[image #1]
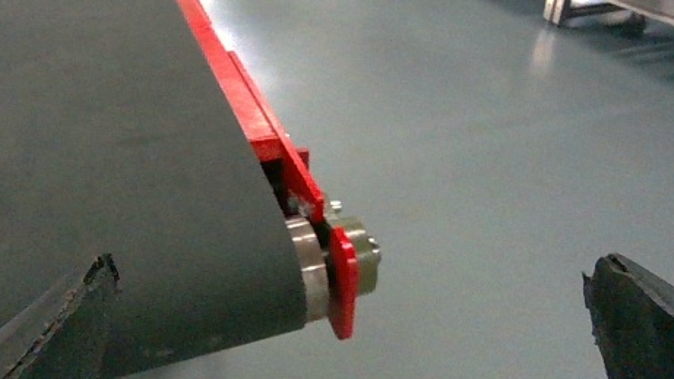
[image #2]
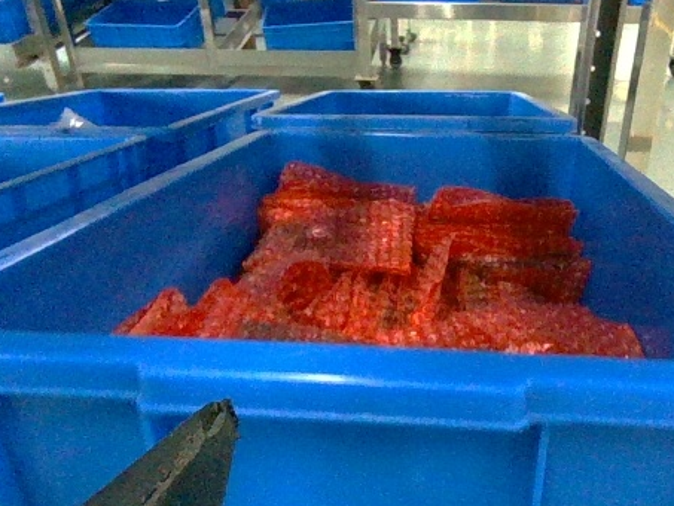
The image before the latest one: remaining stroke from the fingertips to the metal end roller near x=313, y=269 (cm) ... 25.5
